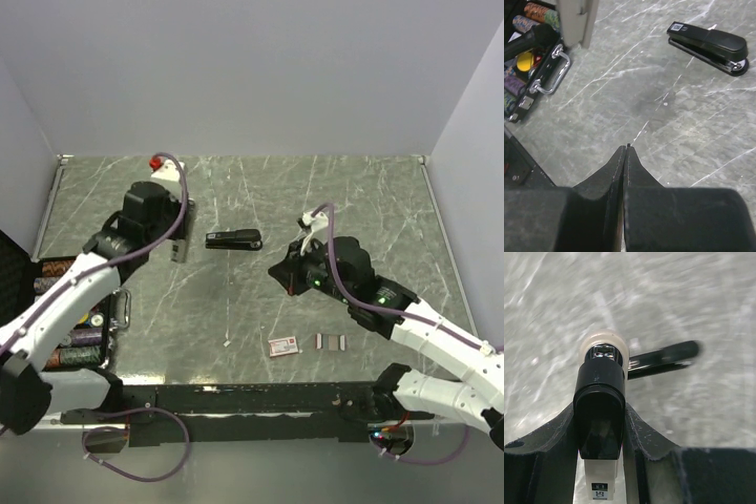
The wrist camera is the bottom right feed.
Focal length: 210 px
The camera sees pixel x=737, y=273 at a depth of 17.5 inches.
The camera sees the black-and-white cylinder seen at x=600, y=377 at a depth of 4.4 inches.
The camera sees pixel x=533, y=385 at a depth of 13.5 inches.
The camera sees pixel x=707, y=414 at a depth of 14.8 inches.
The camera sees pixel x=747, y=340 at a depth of 16.3 inches.
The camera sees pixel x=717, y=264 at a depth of 17.4 inches.
